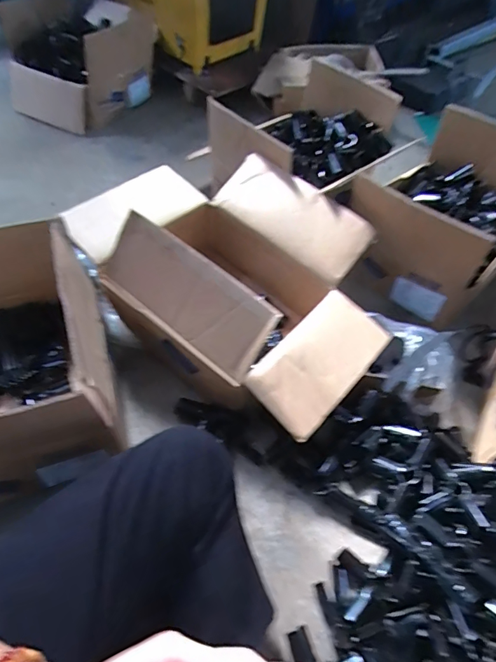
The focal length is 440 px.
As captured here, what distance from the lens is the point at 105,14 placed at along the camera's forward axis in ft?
5.366

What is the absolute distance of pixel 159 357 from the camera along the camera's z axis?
2.792ft

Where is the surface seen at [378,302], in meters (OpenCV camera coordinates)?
(0.287, -0.064, 0.963)

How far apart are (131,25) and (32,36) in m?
0.321

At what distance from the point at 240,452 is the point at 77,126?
1.343 metres

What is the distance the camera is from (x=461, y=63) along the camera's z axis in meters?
1.636

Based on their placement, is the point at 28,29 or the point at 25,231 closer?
the point at 25,231

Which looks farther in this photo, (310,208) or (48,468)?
(310,208)

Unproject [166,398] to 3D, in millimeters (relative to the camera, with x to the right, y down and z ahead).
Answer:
(-147, 122, 793)

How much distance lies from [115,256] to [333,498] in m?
0.532

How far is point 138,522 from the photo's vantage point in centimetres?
47.9

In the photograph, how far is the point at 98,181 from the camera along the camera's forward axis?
1.295 m

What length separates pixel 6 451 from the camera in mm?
590

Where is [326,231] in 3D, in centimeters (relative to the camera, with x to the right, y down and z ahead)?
(14.9, -18.9, 82.9)

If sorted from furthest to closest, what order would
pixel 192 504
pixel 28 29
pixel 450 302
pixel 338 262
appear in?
pixel 28 29
pixel 450 302
pixel 338 262
pixel 192 504

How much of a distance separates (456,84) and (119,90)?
3.937ft

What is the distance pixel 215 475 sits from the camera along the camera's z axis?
0.520m

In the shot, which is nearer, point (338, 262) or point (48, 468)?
point (48, 468)

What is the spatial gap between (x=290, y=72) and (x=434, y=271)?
99.0 centimetres

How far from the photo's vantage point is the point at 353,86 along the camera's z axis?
3.659 ft

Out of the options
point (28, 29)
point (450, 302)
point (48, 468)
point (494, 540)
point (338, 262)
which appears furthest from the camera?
point (28, 29)

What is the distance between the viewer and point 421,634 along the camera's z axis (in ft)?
1.764

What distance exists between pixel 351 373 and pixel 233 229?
36.3cm
